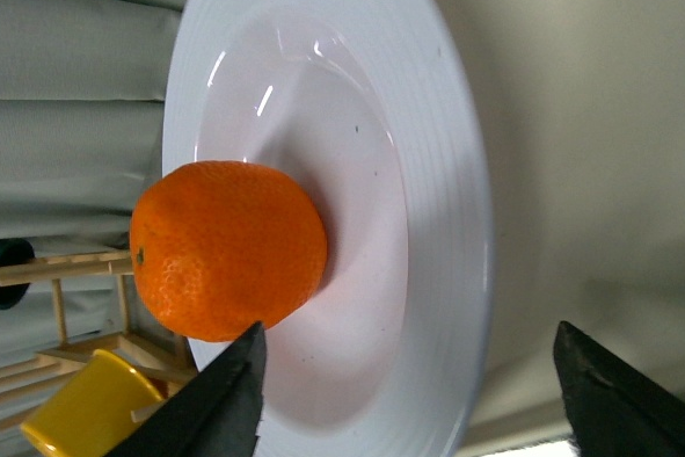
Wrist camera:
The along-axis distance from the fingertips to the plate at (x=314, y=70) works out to 11.3 centimeters.
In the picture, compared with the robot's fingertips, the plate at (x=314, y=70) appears higher.
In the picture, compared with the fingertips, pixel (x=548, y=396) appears lower.
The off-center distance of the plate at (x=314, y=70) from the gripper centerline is 2.7 centimeters left.
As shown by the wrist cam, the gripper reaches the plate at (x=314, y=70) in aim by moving up.
